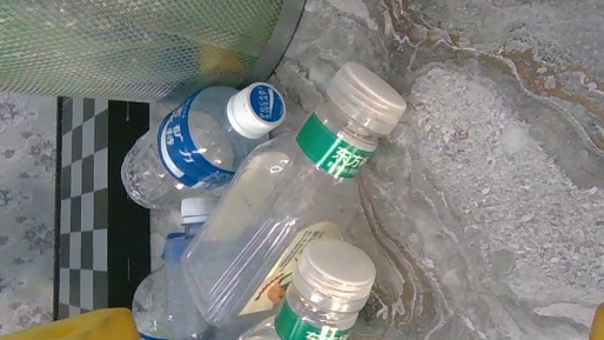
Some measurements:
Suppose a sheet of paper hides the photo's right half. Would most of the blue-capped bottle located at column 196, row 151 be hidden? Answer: No
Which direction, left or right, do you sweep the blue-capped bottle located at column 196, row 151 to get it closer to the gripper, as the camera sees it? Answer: Right
